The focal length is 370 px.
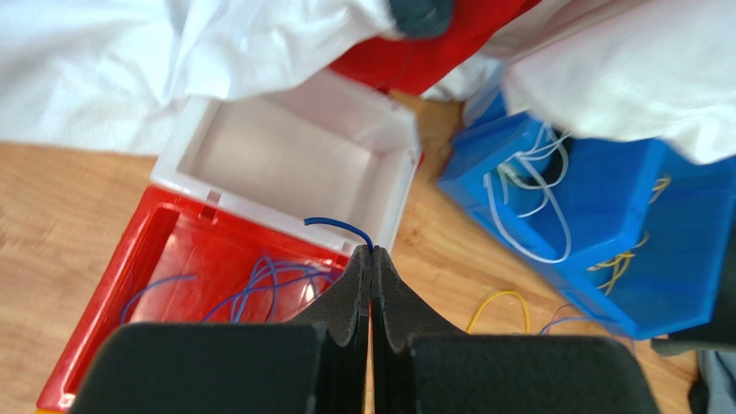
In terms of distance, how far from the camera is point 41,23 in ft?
0.678

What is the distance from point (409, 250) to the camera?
14.34 inches

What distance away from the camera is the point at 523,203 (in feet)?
1.372

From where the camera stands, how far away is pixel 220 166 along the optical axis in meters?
0.294

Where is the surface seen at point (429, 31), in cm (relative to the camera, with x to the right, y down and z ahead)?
(2.2, -7.1, 14.7)

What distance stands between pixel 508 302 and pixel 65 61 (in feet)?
1.414

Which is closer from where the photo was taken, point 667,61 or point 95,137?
point 667,61

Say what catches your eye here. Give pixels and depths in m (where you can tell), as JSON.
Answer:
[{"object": "red bin", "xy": [173, 259], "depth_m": 0.274}, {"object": "blue cable", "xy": [337, 224]}]

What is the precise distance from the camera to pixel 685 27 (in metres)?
0.100

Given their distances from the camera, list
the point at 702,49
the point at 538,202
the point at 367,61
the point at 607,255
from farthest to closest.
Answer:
1. the point at 538,202
2. the point at 607,255
3. the point at 367,61
4. the point at 702,49

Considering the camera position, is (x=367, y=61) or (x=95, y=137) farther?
(x=95, y=137)

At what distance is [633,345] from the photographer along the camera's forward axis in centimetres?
49.2

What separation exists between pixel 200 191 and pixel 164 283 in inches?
3.89

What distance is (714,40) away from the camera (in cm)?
9.9

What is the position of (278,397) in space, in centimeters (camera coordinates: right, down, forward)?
(-0.8, 1.5, 2.9)

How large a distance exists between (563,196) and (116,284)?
1.353ft

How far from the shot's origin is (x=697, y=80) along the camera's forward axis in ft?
0.352

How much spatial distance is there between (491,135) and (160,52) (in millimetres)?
262
